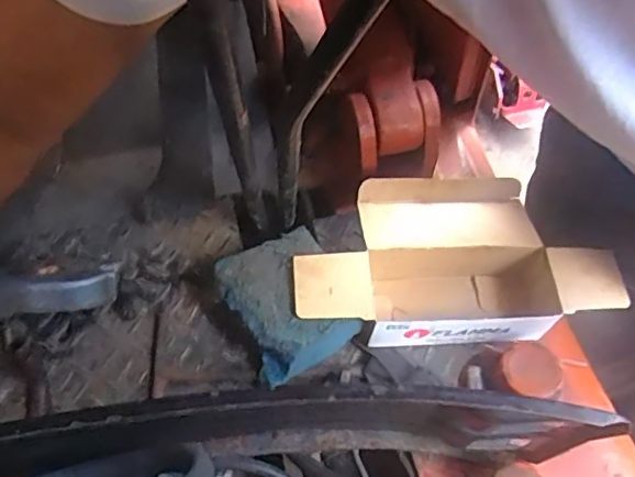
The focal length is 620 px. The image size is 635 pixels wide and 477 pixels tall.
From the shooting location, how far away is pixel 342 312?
1.841 feet

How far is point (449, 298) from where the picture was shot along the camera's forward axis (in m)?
0.660

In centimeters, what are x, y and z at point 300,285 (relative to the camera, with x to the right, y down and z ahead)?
(-1.6, 4.3, 56.9)

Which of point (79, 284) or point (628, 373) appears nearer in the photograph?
point (79, 284)

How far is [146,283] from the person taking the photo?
2.150 feet

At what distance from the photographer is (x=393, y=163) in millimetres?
661

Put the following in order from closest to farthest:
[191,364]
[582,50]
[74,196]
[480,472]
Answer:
[582,50] < [480,472] < [191,364] < [74,196]

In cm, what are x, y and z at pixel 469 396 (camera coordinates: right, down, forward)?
(8.8, 9.1, 36.0)

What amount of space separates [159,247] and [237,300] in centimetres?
15.6

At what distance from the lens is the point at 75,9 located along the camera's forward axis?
30.1 cm

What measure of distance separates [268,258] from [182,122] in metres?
0.193

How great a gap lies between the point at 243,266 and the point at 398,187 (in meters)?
0.179

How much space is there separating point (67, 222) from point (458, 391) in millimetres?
508

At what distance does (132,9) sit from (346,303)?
33.0cm

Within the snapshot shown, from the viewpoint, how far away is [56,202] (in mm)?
708

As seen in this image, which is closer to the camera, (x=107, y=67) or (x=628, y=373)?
(x=107, y=67)

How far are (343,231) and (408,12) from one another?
266 millimetres

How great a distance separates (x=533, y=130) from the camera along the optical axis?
5.547 feet

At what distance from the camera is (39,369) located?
0.593 metres

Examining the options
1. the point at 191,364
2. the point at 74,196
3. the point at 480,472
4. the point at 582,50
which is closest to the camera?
the point at 582,50

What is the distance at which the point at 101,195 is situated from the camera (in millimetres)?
717

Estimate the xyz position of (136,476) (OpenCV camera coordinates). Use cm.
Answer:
(-16.4, 21.5, 56.2)
